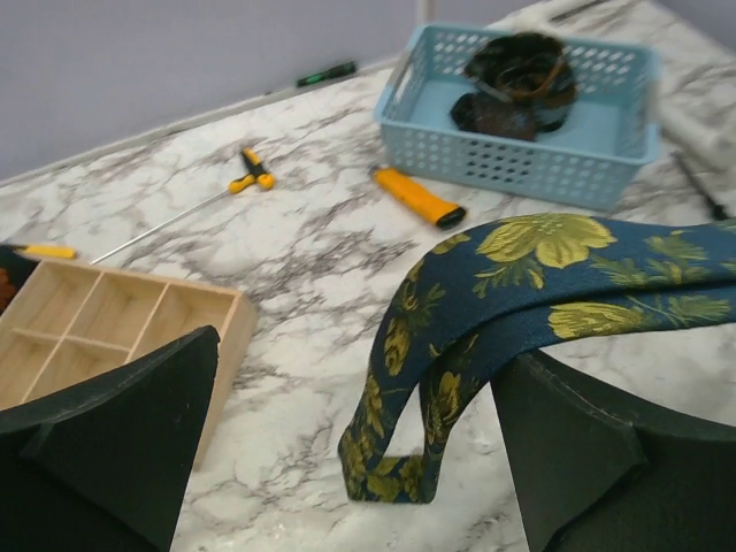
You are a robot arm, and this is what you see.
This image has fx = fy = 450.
Right or left: which way to slide the gripper toward the wooden compartment box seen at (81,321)?
Hmm, left.

Which way must you shift to be aligned with the pale blue perforated plastic basket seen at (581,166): left or right?
Right for the pale blue perforated plastic basket.

In the direction the fingers point, how far is the pale blue perforated plastic basket ahead of the jaws? Use centimeters.
30.8 centimeters from the fingertips.

